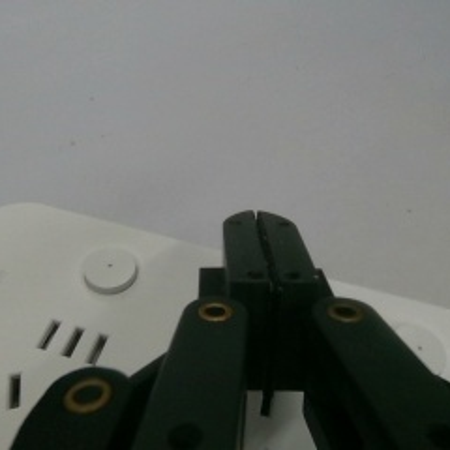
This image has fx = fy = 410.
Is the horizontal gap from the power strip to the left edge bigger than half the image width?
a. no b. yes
a
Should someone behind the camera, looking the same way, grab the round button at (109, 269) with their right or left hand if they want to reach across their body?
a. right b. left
a
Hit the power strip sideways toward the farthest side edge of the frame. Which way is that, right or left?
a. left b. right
b
